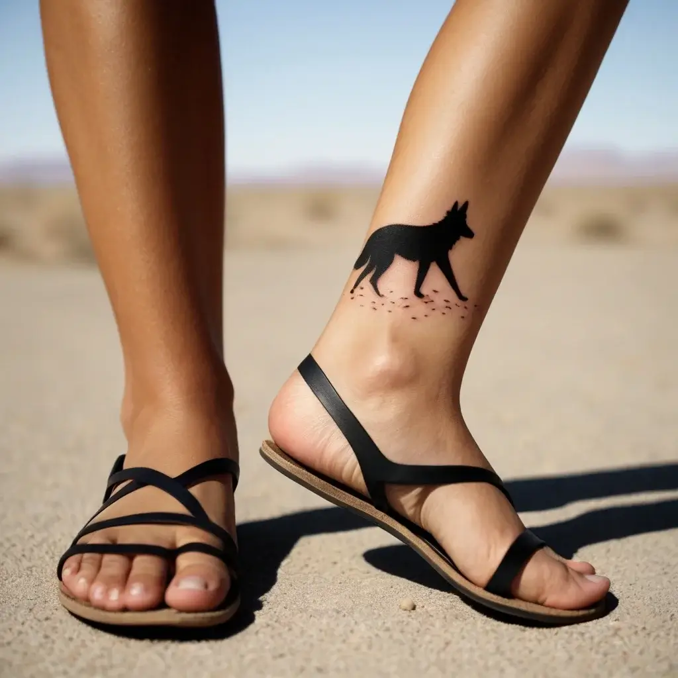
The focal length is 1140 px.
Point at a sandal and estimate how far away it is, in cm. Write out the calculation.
Location: (404, 526)
Opposite edges: (298, 369), (583, 621)
Apparent span = √((583 − 298)² + (621 − 369)²) = 380 px
True span ≈ 23.7 cm
Depth = focal length × true span / apparent span = 1140 × 23.7 / 380 = 71.1 cm
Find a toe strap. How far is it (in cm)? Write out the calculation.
Location: (157, 551)
Opposite edges: (64, 553), (236, 551)
Apparent span = √((236 − 64)² + (553 − 551)²) = 172 px
True span ≈ 10.3 cm
Depth = focal length × true span / apparent span = 1140 × 10.3 / 172 = 68.3 cm
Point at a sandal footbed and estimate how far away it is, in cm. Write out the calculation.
Location: (422, 543)
Opposite edges: (259, 451), (588, 620)
Apparent span = √((588 − 259)² + (620 − 451)²) = 370 px
True span ≈ 22.8 cm
Depth = focal length × true span / apparent span = 1140 × 22.8 / 370 = 70.2 cm
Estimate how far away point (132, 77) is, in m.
0.74
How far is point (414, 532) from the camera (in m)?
0.72
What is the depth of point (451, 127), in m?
0.71
